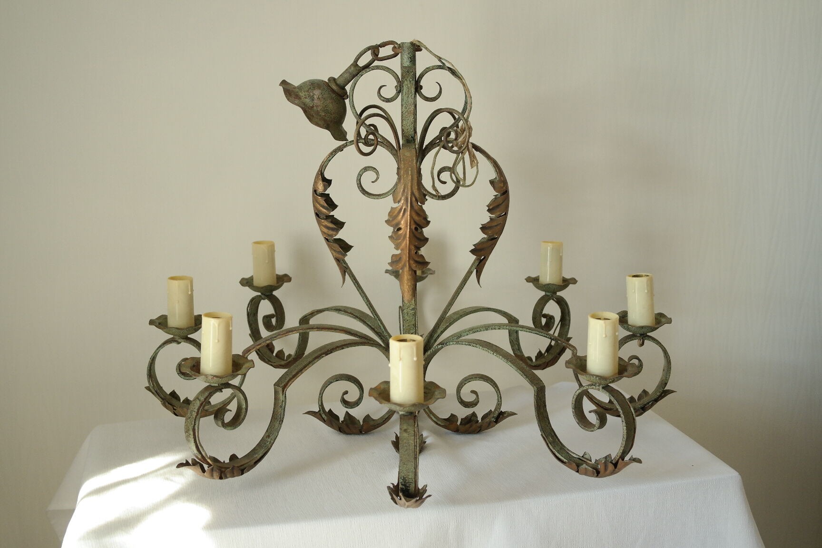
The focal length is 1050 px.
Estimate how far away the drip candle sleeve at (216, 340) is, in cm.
102.5
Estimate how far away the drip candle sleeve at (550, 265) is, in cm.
138.9
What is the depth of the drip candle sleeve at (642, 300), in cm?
120.6
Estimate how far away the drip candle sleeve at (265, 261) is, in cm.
138.9
